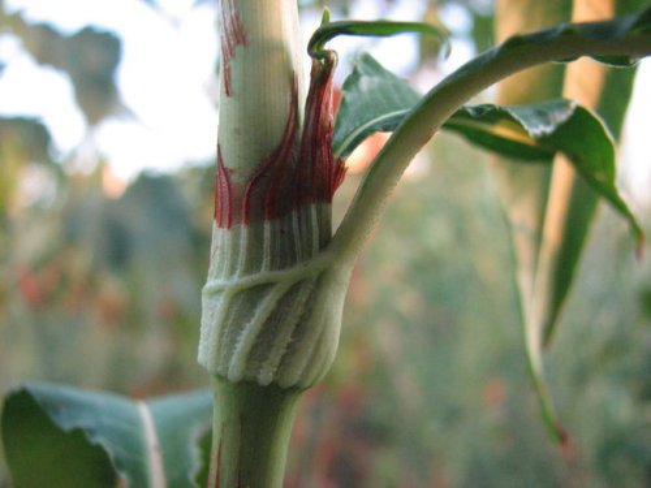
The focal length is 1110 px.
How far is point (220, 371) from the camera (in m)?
0.07
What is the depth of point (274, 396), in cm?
7.4
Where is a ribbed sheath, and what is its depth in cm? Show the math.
Pixel: (272, 302)
Edges: (258, 383), (288, 215)
Size in the image = √((288 - 258)² + (383 - 215)²) = 171 px
Physical size ≈ 1.1 cm
Distance from the camera = focal length · physical size / size in the image = 1110 · 1.1 / 171 = 7.1 cm
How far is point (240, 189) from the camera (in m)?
0.07
